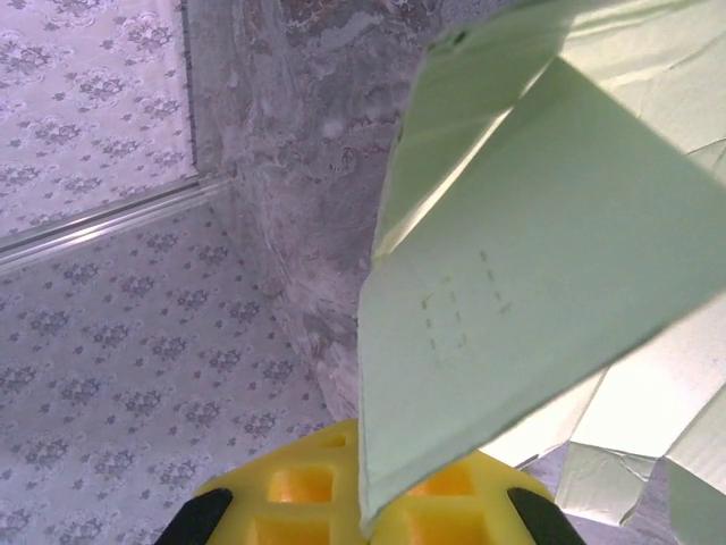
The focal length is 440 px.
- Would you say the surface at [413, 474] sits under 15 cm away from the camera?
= Yep
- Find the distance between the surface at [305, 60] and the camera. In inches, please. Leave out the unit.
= 12.6
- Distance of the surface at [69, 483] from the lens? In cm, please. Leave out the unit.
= 59.0
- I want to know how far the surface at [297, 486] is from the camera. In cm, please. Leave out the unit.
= 7.2
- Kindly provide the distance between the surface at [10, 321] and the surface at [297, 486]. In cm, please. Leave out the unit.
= 76.6
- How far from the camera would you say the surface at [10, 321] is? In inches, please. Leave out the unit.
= 25.4
